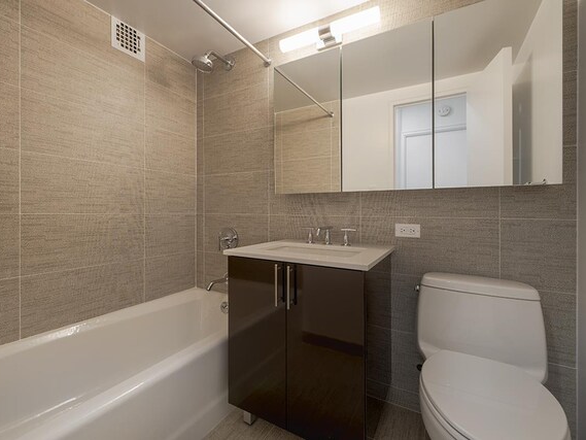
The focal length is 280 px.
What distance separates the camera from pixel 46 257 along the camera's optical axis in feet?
4.72

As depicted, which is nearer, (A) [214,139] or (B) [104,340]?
(B) [104,340]

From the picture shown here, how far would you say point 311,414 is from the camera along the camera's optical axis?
1.27m

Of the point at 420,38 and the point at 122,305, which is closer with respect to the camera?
the point at 420,38

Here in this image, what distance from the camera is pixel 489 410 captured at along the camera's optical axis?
90cm

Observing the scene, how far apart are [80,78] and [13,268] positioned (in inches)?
42.1

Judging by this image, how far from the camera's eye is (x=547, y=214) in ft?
4.25

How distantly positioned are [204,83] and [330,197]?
1427 millimetres

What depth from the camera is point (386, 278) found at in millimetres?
1547

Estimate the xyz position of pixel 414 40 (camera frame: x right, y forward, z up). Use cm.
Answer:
(64, 150, 94)

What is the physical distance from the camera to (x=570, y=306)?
4.20 feet

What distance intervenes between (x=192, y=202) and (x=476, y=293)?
1981mm

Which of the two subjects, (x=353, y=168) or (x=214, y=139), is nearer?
(x=353, y=168)

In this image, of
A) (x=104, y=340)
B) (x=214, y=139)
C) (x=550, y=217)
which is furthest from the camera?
(x=214, y=139)

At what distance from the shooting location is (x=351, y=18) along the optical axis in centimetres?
163

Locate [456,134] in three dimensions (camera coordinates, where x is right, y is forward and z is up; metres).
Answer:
(0.80, 1.40, 0.42)

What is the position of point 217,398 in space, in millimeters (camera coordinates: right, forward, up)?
(-407, 1504, -959)

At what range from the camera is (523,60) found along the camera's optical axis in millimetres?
1282

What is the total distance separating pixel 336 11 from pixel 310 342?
1886 mm

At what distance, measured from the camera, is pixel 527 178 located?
49.6 inches

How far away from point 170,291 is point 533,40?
2552 mm

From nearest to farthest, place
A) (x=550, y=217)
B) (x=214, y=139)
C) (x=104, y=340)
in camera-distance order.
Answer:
(x=550, y=217) < (x=104, y=340) < (x=214, y=139)

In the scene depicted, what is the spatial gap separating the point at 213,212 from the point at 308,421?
1536 millimetres
